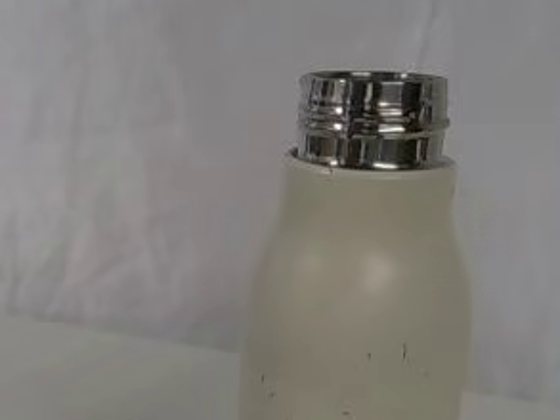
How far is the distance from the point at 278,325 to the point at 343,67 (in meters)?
0.403

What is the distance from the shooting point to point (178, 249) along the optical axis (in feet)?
2.084

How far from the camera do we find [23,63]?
64.0cm

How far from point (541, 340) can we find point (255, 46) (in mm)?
306

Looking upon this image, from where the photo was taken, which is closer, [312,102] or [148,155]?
[312,102]

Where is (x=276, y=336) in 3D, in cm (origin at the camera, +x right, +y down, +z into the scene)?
(-0.1, 3.3, 19.5)

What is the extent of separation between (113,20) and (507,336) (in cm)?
39.3

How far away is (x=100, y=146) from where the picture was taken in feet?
2.084

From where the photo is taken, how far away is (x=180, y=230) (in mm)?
631

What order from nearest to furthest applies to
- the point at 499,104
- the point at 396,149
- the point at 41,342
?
the point at 396,149 → the point at 499,104 → the point at 41,342

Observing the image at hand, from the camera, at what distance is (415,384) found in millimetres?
186

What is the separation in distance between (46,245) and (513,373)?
0.409 m

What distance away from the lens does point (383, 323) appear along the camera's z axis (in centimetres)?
18.3

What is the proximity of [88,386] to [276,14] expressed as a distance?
1.003ft

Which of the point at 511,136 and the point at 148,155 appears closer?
the point at 511,136

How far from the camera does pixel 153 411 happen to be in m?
0.491

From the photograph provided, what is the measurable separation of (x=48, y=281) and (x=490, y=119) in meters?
0.399

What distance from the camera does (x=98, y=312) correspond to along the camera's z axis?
669 millimetres

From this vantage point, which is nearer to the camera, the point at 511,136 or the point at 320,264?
the point at 320,264

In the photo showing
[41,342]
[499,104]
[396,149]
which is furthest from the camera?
[41,342]

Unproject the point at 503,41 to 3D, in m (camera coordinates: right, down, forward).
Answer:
(0.148, -0.112, 0.543)

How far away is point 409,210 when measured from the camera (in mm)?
186

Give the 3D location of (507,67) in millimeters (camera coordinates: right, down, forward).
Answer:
(152, -95, 546)
